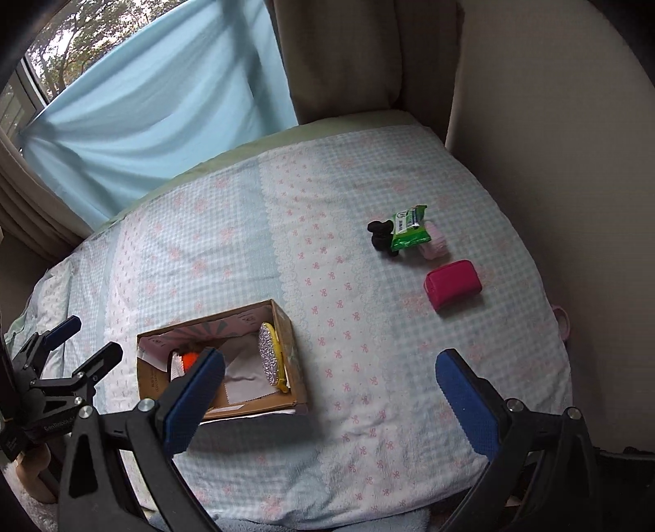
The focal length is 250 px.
I'd like the distance from the camera to pixel <279, 292>.
0.504 m

I'd like the distance from the camera to pixel <510, 352>.
0.370 m

I'd like the distance from the camera to pixel <277, 353>.
0.355 m

